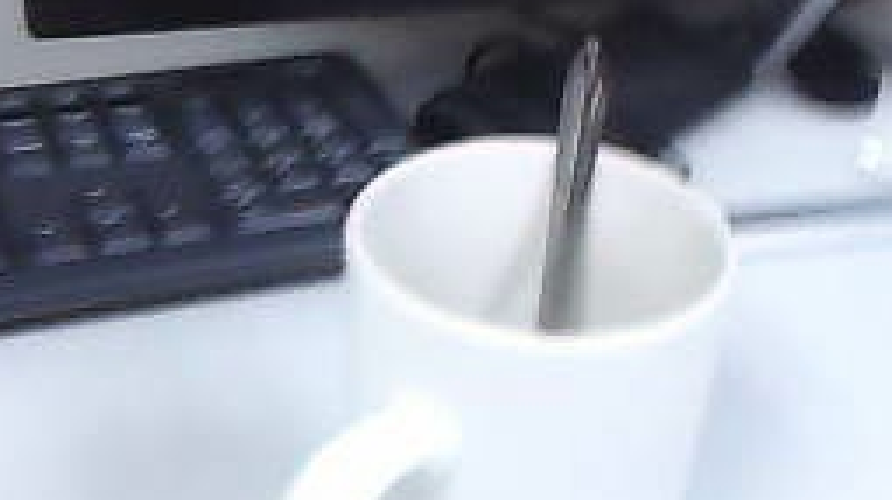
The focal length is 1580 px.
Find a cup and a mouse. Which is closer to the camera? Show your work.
Cup: at (505, 484), depth ≈ 32.1 cm
Mouse: at (834, 64), depth ≈ 70.1 cm
Depths: 32.1 < 70.1
Closer to the camera: cup
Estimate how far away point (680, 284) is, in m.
0.36
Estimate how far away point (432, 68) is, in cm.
68.9
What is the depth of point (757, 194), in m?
0.62
